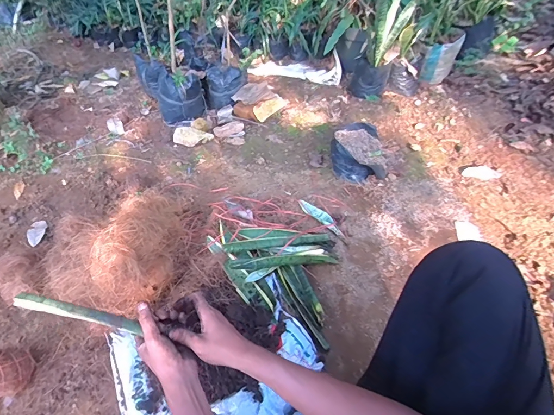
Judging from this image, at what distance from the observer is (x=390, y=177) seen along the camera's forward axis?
3.636 ft

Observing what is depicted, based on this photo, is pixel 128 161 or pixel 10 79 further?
pixel 10 79

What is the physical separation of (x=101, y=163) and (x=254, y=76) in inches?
32.52

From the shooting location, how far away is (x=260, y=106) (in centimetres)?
131.0

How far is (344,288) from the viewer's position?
2.782ft

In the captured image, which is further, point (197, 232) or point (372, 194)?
point (372, 194)

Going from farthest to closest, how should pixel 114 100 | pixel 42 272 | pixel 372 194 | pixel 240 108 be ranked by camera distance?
1. pixel 114 100
2. pixel 240 108
3. pixel 372 194
4. pixel 42 272

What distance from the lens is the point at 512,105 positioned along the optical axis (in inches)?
51.54

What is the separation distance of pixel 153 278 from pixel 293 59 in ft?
4.25

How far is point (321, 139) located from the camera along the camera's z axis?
4.179 ft

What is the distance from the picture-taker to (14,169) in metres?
1.15

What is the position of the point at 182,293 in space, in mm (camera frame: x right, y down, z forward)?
(-228, 206, 782)

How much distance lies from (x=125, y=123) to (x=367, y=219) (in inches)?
40.63

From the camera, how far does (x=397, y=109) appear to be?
139.7 cm

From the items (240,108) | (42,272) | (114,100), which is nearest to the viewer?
(42,272)

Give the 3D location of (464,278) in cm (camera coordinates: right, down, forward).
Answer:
(24.3, 9.4, 46.9)

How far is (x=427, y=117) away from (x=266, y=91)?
0.62 meters

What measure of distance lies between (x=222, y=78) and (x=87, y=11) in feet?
4.00

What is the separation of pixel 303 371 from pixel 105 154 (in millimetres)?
1113

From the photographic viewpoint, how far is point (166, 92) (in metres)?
1.27

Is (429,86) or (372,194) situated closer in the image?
(372,194)

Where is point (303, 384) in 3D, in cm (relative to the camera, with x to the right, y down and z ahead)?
(3.4, 23.8, 45.5)

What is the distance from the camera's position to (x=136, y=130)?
4.310 feet
